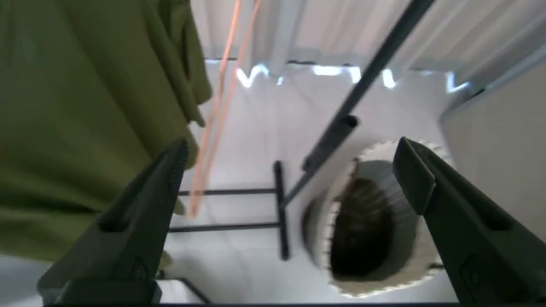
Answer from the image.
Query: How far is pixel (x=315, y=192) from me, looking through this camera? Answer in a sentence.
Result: The estimated depth of pixel (x=315, y=192) from the camera is 1181 millimeters.
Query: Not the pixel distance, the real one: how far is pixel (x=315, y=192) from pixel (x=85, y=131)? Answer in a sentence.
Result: The distance separating pixel (x=315, y=192) and pixel (x=85, y=131) is roughly 966 millimeters.
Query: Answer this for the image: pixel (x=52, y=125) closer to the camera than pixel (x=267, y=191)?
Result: yep
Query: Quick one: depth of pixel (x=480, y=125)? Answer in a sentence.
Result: Pixel (x=480, y=125) appears at a camera distance of 1229 millimeters.
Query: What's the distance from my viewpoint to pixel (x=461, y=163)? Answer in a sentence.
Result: Looking through the camera, pixel (x=461, y=163) is about 1320 millimeters away.
